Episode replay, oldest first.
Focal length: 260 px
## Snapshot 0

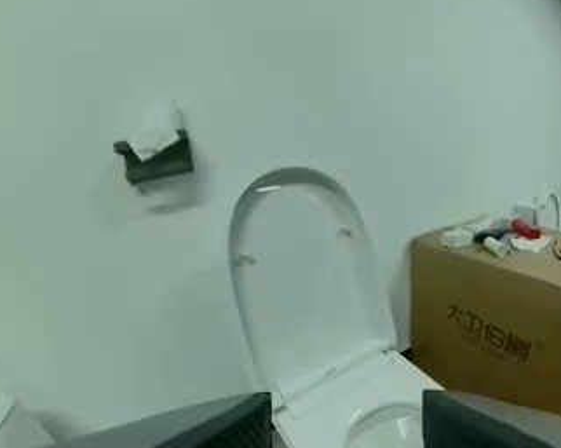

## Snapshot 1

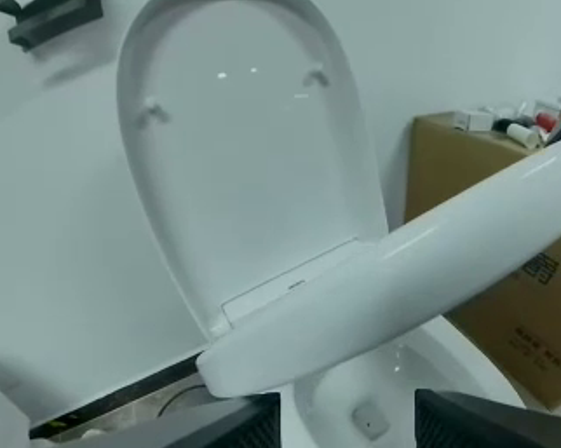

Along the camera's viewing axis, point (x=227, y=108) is forty centimetres out.
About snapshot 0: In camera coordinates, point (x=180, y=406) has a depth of eighty-one centimetres.
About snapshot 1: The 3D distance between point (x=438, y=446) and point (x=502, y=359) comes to ninety-two centimetres.
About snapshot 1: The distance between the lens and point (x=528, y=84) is eighty-three centimetres.
